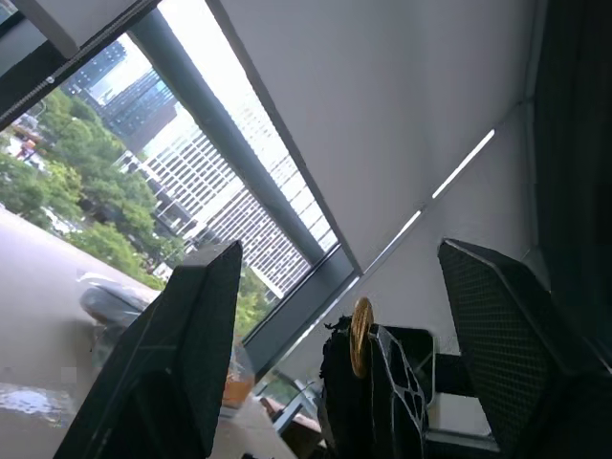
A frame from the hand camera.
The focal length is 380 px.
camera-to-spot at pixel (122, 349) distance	6.3 cm
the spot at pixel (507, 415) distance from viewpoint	7.0 cm
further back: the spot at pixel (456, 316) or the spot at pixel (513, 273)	The spot at pixel (456, 316)
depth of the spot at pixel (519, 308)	6.7 cm
